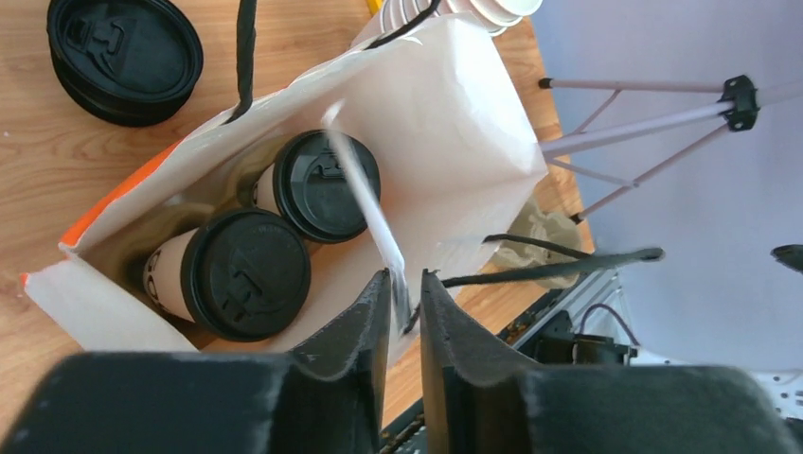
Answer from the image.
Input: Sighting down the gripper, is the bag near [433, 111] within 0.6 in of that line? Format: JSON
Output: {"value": false}
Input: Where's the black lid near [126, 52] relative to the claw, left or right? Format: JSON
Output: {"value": "left"}
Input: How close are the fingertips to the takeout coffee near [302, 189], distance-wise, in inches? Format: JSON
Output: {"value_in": 6.7}
